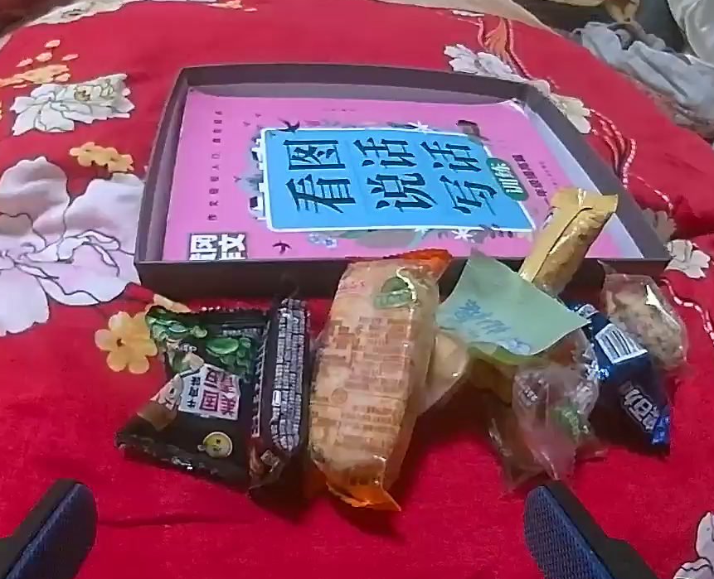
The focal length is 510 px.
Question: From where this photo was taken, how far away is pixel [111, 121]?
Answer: Approximately 12.6 inches.

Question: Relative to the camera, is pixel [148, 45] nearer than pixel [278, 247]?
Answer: no

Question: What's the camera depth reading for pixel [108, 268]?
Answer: 9.9 inches or so.

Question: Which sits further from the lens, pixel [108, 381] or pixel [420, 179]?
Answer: It would be pixel [420, 179].

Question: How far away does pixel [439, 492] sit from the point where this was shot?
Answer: 7.7 inches from the camera.

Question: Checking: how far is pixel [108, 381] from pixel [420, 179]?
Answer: It comes to 9.1 inches.

